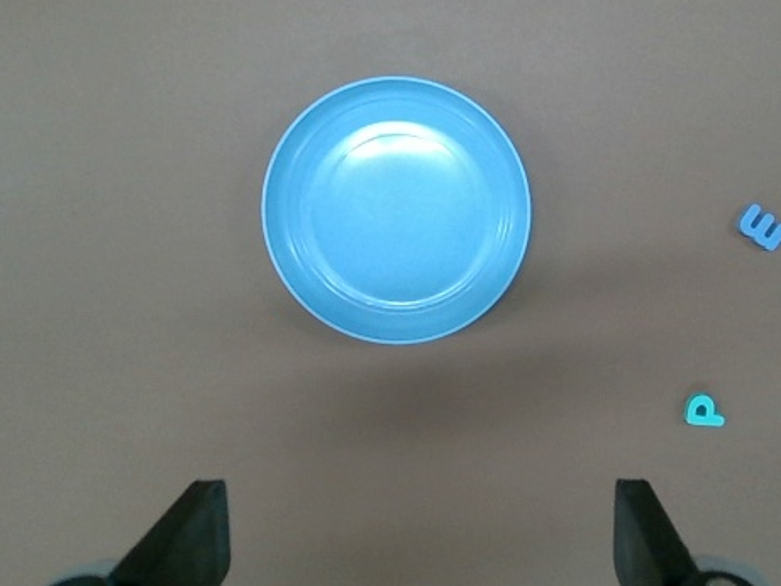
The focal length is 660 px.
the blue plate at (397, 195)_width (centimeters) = 19
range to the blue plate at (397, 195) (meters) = 0.50
